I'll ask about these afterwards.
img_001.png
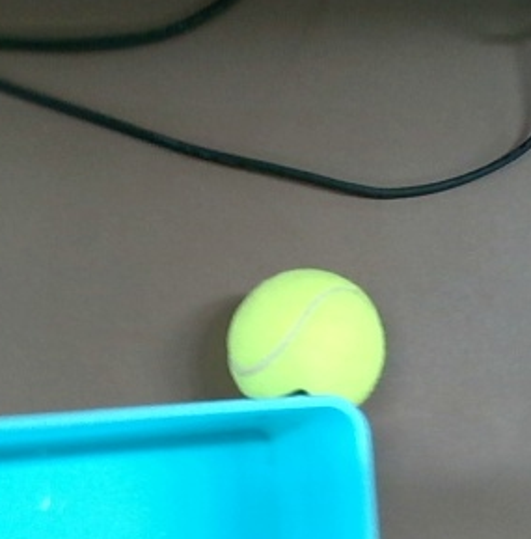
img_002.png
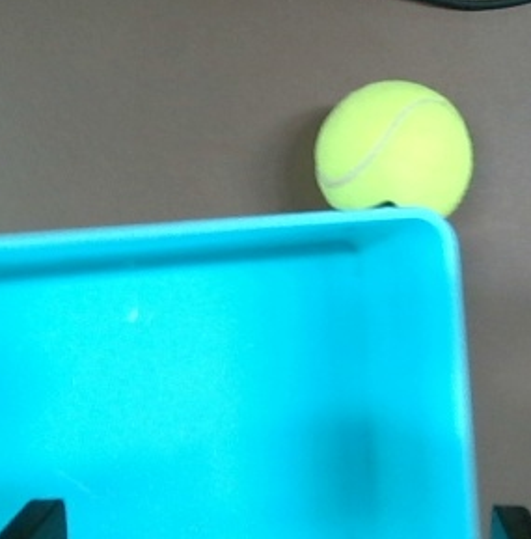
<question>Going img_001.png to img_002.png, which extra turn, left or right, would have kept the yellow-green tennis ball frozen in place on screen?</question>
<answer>Right.</answer>
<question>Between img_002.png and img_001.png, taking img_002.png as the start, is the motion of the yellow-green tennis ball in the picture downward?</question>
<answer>Yes.</answer>
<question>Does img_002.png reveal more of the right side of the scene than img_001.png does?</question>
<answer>No.</answer>
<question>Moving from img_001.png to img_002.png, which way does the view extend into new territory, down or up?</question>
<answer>Down.</answer>
